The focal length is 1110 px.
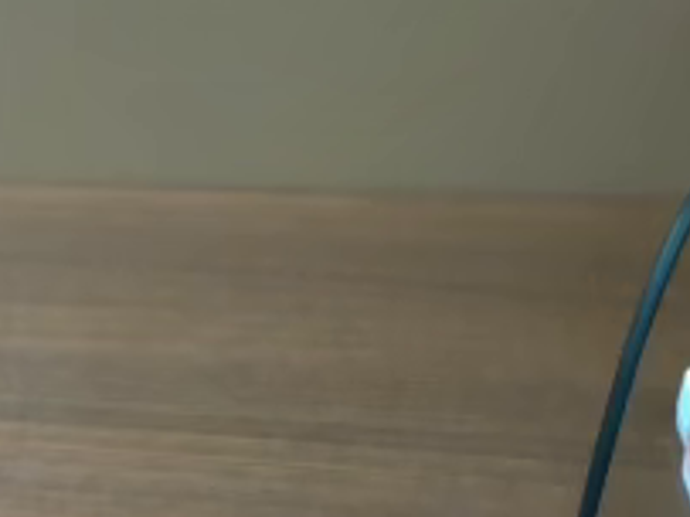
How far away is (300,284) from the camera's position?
0.539 m

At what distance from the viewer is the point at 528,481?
1.347 feet

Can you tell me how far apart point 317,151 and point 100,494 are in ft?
0.941

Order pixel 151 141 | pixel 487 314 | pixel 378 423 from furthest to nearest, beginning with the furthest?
pixel 151 141 > pixel 487 314 > pixel 378 423

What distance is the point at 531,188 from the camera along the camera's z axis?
639 millimetres

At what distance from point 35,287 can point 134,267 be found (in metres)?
0.051

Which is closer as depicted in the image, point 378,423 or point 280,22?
point 378,423

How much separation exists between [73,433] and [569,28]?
0.339 metres

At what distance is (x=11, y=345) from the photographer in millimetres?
484

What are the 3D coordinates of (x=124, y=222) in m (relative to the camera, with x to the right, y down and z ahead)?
(-0.122, -0.020, 0.599)

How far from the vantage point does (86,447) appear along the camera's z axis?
0.420m

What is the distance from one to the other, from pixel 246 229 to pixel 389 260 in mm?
82

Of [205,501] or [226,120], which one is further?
[226,120]

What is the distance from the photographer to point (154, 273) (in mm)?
547

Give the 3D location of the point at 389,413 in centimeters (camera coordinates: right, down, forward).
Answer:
(1.7, 6.2, 44.8)

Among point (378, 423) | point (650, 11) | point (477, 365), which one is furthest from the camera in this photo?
point (650, 11)

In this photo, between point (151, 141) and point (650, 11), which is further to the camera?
point (151, 141)

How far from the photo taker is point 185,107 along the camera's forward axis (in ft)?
2.035

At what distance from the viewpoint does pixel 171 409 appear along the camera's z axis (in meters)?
0.445

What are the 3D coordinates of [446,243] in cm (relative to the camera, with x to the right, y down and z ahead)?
(5.2, -0.8, 58.5)

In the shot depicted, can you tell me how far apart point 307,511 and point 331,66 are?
0.290m

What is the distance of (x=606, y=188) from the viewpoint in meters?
0.638
